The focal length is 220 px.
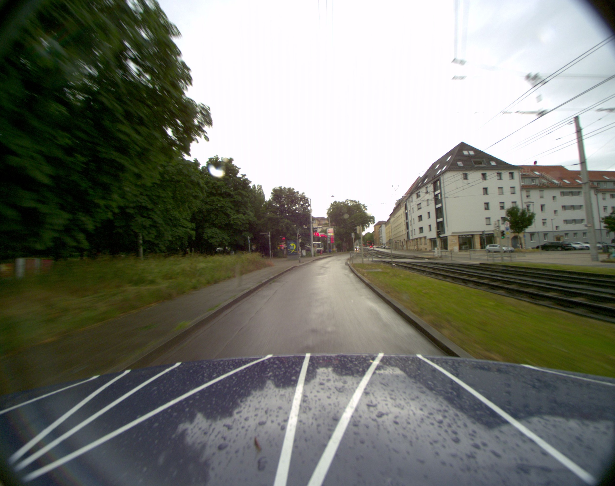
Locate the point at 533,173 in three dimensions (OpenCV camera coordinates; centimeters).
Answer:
(5229, -1676, 5011)

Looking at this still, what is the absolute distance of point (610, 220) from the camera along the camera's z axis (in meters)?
40.0

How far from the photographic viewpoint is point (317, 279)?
11731mm

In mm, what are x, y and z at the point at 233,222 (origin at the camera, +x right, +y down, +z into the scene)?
(-11932, -3655, 34340)

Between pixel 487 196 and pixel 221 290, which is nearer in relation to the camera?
pixel 221 290

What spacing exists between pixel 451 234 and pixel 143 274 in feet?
164

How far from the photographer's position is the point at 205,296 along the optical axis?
281 inches

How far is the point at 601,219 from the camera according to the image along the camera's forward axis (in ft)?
155

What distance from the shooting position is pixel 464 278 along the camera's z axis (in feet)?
35.1

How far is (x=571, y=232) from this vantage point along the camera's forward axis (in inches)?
1804

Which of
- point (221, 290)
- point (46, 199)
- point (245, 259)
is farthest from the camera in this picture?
point (245, 259)

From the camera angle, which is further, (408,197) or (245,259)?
(408,197)

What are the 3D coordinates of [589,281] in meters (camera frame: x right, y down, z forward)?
(11.77, 1.51, 9.06)

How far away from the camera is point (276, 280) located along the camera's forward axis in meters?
11.1

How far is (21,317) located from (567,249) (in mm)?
58718

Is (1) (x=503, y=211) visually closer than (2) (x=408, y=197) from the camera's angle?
Yes

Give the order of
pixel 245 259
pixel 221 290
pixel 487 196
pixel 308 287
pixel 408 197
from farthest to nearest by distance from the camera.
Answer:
pixel 408 197 > pixel 487 196 > pixel 245 259 > pixel 308 287 > pixel 221 290

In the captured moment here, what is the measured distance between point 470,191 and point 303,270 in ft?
147

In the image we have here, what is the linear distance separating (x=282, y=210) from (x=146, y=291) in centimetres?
3461

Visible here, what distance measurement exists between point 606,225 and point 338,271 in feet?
193

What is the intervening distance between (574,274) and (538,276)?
1185 millimetres

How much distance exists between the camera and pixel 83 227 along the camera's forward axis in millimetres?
7882

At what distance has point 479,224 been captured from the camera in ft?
141
